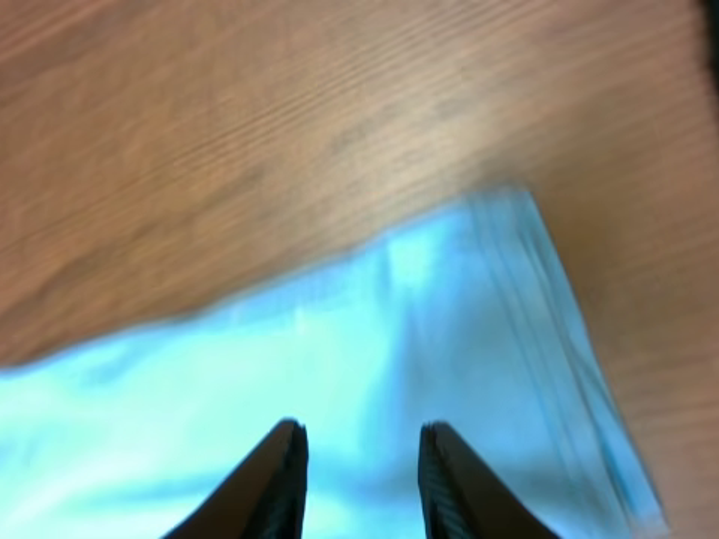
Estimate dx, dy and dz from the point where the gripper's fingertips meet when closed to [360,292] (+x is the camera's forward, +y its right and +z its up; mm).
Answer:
(119, 0, 24)

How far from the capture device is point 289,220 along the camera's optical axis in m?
0.214

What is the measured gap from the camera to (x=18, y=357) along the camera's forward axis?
0.266 meters

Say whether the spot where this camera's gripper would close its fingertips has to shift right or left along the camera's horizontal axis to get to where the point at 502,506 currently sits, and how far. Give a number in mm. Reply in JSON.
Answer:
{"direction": "right", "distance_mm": 18}

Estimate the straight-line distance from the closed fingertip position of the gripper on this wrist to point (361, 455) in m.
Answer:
0.144

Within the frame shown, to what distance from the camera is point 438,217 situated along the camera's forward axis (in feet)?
0.654

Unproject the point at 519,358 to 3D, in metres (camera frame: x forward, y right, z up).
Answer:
(0.203, 0.067, -0.037)

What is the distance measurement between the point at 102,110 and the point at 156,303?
0.094 meters

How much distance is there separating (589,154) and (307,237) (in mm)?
118

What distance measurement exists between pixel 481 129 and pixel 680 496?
0.563 ft

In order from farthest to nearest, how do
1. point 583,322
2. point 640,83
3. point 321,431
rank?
point 321,431
point 583,322
point 640,83

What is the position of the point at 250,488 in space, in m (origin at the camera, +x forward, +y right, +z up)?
(0.065, -0.015, -0.029)

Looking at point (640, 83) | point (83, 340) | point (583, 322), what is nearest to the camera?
point (640, 83)

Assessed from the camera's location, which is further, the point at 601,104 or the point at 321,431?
the point at 321,431

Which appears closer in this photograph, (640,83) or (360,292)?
(640,83)

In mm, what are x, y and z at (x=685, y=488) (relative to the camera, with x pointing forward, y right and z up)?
(198, 134, -90)

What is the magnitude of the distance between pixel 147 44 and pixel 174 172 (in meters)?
0.057

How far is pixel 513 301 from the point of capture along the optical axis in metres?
0.199

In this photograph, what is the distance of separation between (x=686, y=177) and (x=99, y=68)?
25.0 cm

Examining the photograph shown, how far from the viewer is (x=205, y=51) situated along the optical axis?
208mm

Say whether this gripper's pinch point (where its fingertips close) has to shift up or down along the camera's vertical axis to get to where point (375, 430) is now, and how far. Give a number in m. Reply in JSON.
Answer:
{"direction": "down", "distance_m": 0.040}

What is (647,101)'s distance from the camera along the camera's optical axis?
0.174 metres

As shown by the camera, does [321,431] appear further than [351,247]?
Yes

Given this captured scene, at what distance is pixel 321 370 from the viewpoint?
225 mm

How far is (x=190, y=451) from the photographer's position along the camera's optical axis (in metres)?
0.251

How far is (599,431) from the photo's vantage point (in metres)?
0.201

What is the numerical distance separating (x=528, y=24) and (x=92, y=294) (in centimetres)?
23.4
